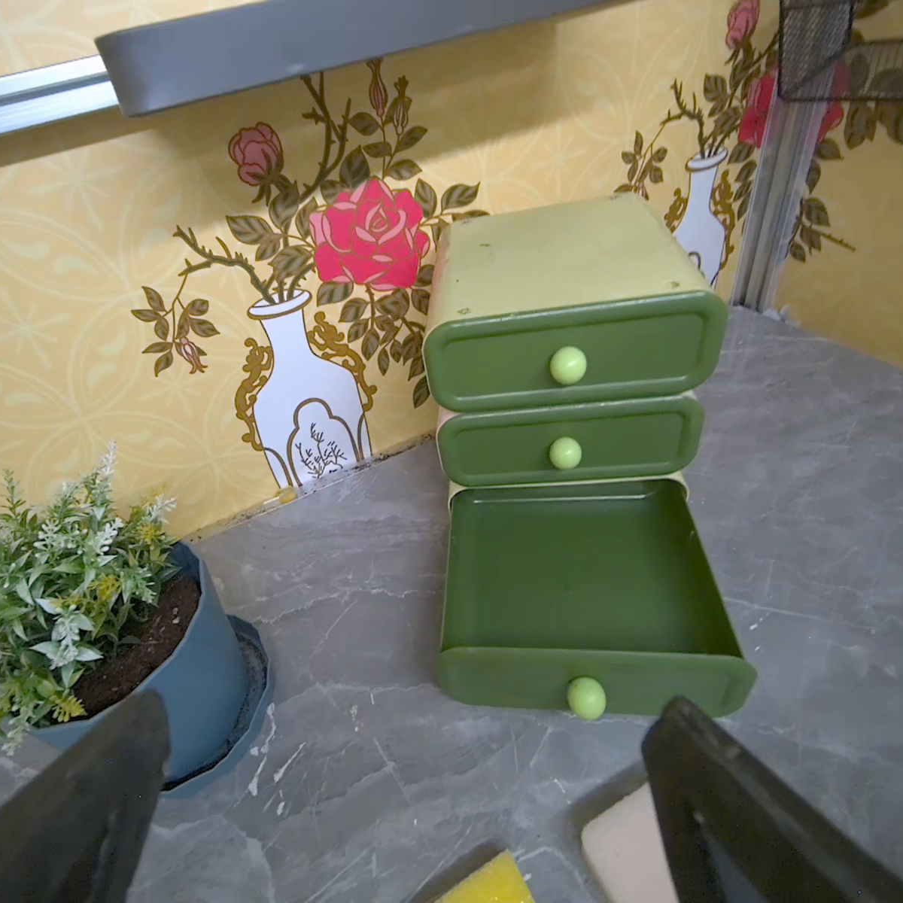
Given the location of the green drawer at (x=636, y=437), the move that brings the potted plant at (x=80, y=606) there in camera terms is 35.2 cm right, 9.0 cm up and 7.6 cm forward.
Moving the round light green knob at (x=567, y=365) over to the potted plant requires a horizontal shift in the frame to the left.
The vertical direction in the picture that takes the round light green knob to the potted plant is down.
